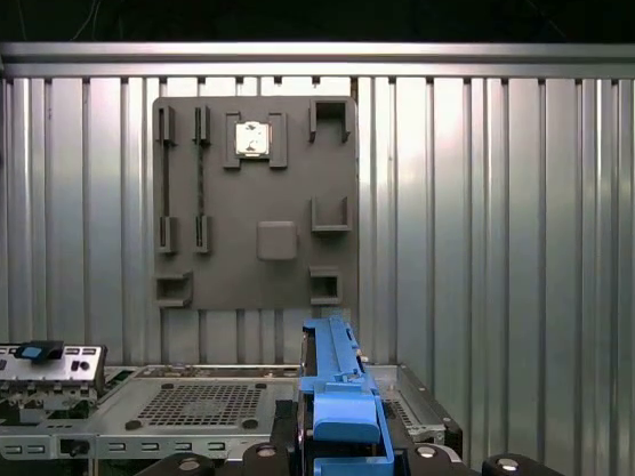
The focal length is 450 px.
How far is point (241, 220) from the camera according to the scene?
460mm

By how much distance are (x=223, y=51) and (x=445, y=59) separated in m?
0.234

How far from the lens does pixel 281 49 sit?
0.471 metres

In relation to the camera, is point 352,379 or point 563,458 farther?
point 563,458

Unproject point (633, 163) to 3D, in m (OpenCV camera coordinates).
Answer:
(0.340, -0.080, 0.488)

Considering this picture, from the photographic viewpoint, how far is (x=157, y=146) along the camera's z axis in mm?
453

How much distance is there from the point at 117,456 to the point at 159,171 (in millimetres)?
268

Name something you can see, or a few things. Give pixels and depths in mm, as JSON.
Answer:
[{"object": "disk", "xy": [339, 389], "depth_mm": 135}]

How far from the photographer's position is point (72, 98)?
464mm

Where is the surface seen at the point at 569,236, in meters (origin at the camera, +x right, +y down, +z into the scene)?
(0.268, -0.001, 0.482)

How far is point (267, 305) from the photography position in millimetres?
463

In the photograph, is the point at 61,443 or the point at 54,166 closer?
the point at 61,443

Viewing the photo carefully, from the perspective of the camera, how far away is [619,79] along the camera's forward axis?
0.485 metres

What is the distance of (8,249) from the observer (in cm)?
46.2

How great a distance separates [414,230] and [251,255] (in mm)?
171

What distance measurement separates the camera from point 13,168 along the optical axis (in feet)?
1.521

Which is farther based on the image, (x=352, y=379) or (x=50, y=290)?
(x=50, y=290)

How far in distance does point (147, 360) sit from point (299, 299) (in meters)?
0.171
